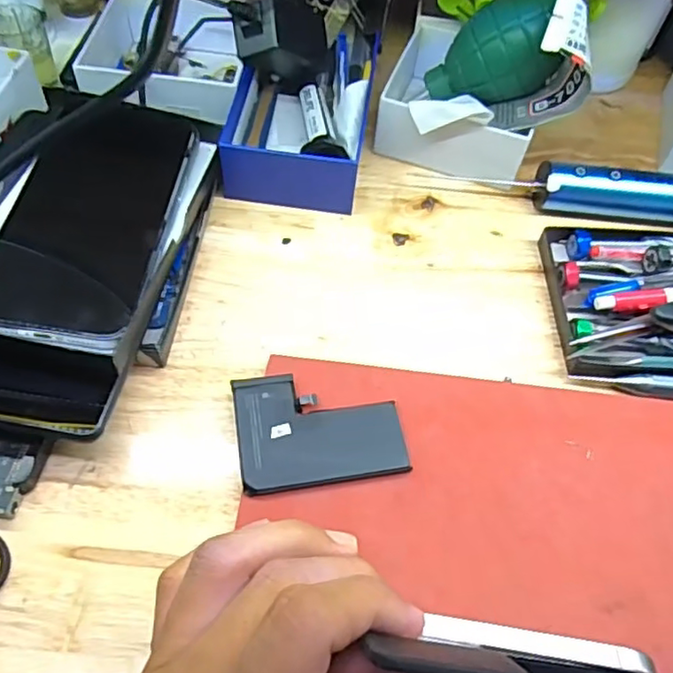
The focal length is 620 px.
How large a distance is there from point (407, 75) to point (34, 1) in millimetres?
264

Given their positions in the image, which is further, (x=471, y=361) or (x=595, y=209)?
(x=595, y=209)

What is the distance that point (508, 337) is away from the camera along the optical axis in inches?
13.58

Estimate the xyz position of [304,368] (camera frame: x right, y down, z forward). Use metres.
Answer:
(-0.016, 0.016, 0.313)

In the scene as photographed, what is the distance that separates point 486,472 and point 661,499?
8.3 centimetres

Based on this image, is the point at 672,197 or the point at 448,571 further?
the point at 672,197

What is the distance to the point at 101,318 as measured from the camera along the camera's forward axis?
11.35 inches

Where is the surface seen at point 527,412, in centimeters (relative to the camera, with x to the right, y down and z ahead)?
(9.6, 3.8, 31.2)

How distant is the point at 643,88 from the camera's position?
484mm

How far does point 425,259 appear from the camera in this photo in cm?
37.3

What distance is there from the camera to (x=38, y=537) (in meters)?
0.269

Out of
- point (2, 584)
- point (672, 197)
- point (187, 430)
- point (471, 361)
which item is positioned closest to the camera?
point (2, 584)

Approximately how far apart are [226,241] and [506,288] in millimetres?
169

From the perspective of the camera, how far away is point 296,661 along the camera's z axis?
0.490 ft

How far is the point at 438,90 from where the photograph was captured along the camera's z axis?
1.357ft

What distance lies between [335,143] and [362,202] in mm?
40

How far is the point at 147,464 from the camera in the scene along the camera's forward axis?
0.289m

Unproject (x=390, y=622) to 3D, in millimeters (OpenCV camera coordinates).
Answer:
(15, 78, 170)

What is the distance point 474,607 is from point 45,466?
200 mm

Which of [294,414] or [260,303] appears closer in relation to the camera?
[294,414]

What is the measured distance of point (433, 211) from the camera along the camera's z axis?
396 millimetres

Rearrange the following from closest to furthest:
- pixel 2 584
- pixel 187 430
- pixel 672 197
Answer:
1. pixel 2 584
2. pixel 187 430
3. pixel 672 197

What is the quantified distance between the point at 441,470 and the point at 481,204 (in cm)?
19.3
